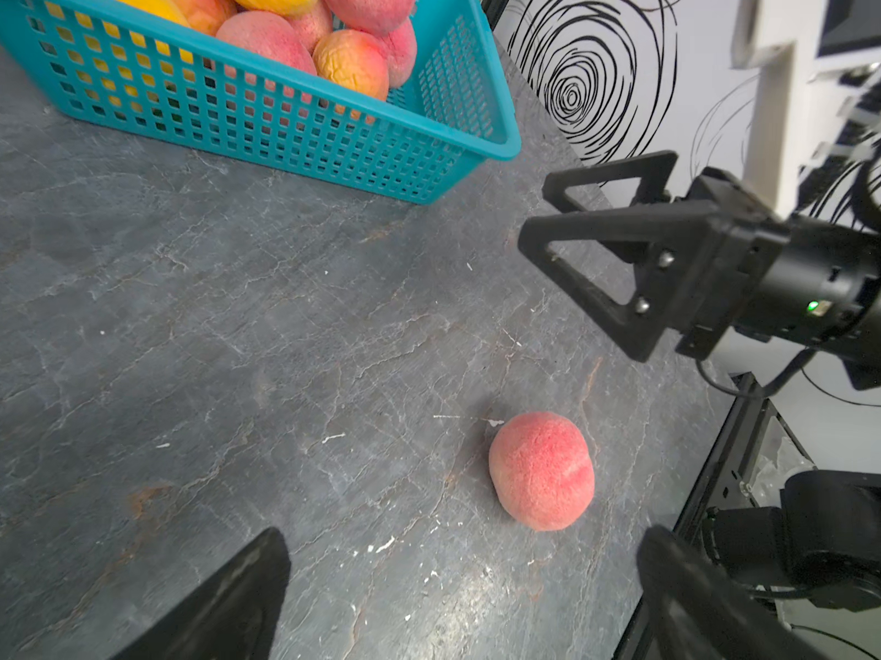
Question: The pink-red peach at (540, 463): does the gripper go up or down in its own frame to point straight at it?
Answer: down

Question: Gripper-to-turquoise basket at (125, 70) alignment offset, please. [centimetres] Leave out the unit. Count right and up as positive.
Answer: [-19.9, 12.0]

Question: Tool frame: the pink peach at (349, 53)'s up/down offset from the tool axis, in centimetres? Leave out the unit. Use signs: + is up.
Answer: 14.6

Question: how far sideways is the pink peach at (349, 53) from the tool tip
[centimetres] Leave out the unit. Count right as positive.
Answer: -9.5

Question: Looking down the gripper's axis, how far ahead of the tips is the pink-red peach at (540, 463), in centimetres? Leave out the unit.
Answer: 12.3

